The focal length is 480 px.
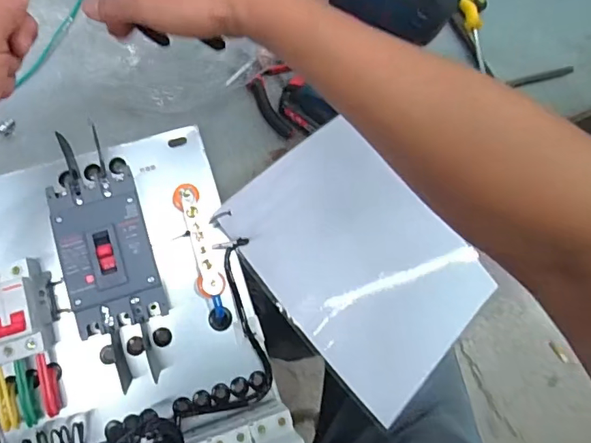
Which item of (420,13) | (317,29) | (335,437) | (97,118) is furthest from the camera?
(335,437)

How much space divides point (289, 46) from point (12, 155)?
1.142 feet

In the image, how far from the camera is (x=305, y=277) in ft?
1.95

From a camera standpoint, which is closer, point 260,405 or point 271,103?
point 260,405

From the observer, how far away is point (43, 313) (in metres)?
0.39

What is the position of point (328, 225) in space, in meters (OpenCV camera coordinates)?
(0.031, 0.001, 0.559)

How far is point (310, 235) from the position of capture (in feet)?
1.88

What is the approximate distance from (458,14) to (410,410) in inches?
18.15

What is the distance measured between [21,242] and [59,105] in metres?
0.16

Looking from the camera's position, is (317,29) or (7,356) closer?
(317,29)

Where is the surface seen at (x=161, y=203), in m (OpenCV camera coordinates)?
(-0.136, -0.019, 0.466)

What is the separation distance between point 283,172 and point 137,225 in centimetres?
15.6

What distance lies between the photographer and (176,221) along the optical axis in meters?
0.47

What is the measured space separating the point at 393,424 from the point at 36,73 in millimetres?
545

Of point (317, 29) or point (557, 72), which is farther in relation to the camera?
point (557, 72)

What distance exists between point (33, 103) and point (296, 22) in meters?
0.35

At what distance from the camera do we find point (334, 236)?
56.2cm

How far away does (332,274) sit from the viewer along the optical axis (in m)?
0.58

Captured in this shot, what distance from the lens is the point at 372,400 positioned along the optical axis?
1.800 feet

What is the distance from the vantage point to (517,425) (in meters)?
1.11

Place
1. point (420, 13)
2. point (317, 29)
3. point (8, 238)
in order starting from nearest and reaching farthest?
point (317, 29) → point (420, 13) → point (8, 238)

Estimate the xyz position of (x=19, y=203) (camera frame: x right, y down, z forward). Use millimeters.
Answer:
(-268, -17, 429)

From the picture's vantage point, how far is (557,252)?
28.0cm
